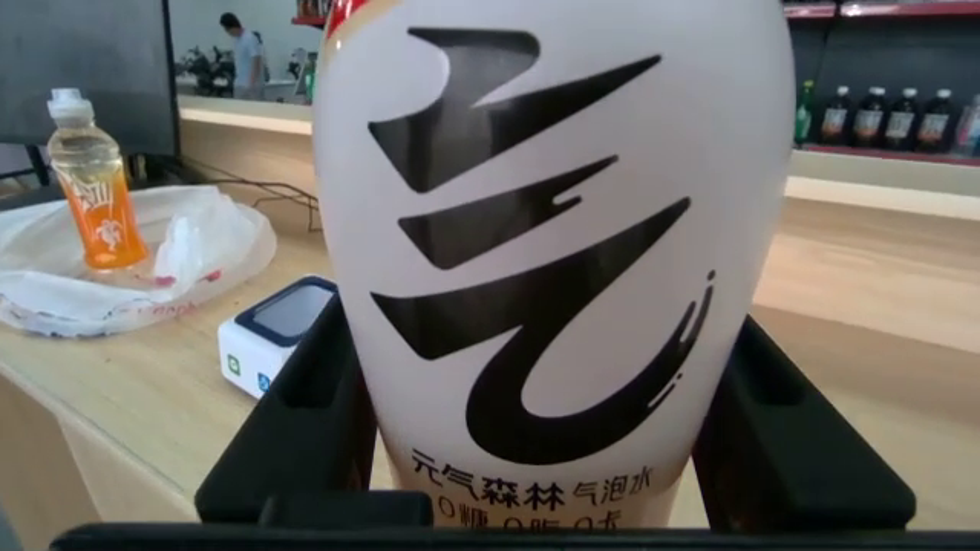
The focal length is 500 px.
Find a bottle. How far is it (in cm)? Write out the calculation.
Location: (83, 147)
Edges: (66, 89), (116, 268)
Span in the image = sqrt((116 - 66)^2 + (268 - 89)^2) = 186 px
True span: about 21.2 cm
Depth = focal length * true span / span in the image = 500 * 21.2 / 186 = 57.0 cm
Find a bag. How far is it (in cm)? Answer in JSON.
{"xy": [212, 234], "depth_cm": 57.5}
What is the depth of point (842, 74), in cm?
157.3
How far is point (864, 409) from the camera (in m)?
0.404
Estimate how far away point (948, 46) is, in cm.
141.6
